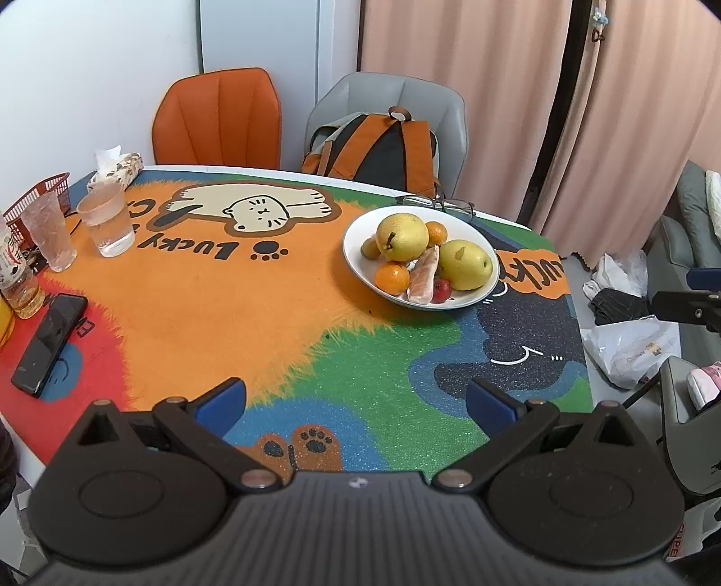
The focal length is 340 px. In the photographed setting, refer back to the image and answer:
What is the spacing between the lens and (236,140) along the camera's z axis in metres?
1.054

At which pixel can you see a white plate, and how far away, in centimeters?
[355, 253], 43.0 centimeters

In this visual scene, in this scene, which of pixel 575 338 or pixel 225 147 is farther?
pixel 225 147

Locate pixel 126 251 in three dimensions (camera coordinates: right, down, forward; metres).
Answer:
(-0.373, -0.080, 0.448)

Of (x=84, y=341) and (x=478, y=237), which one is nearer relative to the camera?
(x=84, y=341)

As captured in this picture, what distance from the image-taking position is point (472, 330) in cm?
38.6

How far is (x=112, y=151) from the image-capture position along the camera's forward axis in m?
0.585

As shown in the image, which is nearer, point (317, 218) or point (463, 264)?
point (463, 264)

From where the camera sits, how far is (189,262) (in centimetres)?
43.7

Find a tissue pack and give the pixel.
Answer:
(115, 169)

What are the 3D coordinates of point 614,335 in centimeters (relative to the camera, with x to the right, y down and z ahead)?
(117.3, 15.7, 118.7)

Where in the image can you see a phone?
(49, 342)

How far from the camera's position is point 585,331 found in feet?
4.256

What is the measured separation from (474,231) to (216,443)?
0.459 meters

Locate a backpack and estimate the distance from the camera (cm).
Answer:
(379, 153), 78.4 cm

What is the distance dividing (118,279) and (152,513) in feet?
1.587

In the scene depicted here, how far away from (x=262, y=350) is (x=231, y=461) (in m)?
0.293

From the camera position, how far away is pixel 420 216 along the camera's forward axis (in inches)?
19.20

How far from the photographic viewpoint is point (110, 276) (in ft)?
1.335

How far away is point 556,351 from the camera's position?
368 millimetres

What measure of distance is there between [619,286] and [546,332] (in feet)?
5.378

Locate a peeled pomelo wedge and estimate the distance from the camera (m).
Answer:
(424, 272), 0.391 m
